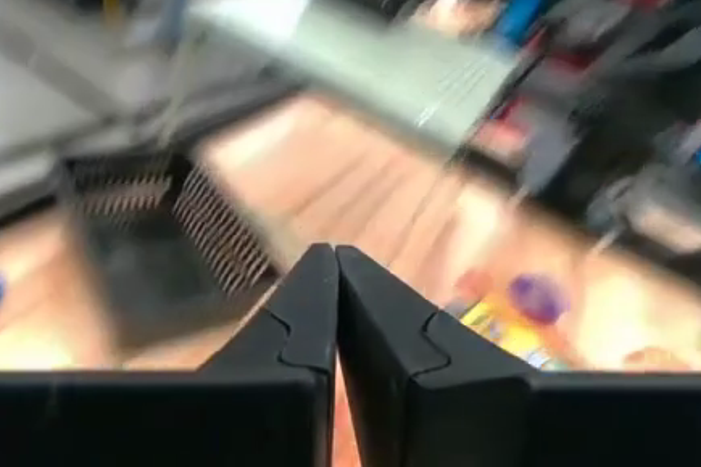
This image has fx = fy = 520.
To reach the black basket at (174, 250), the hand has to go left.
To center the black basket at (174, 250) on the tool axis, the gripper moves 9.7 cm left and 12.8 cm down.
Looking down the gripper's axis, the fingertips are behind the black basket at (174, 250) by 25.7 cm.
